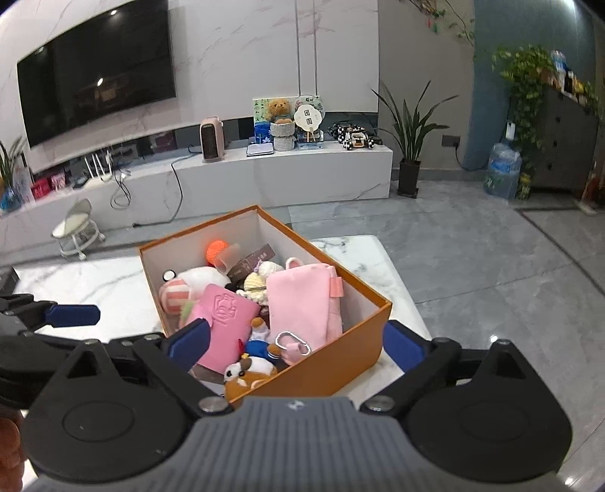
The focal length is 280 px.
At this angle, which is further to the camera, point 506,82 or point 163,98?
point 506,82

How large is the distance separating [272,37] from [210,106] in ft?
1.779

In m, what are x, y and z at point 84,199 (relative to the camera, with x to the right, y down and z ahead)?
(-1.186, -0.313, 1.234)

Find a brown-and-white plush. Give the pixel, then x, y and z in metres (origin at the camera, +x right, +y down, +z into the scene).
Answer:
(246, 372), at (-0.053, 0.120, 0.271)

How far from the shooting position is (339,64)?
1.373m

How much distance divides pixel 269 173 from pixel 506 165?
1.606 m

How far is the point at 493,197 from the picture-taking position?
5.539 feet

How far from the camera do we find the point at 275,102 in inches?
55.56

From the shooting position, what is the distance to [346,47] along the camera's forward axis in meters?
1.310

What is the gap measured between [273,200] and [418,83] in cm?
123.1

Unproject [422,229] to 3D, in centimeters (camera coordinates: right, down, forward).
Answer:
(63.5, -13.4, 135.2)

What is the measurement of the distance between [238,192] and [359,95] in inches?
36.97

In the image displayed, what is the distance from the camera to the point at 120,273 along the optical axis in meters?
0.517

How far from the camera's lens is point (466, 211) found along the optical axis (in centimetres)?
150.9

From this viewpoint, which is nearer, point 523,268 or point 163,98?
point 523,268

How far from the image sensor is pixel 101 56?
1017 millimetres

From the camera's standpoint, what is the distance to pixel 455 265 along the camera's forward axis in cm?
110.9
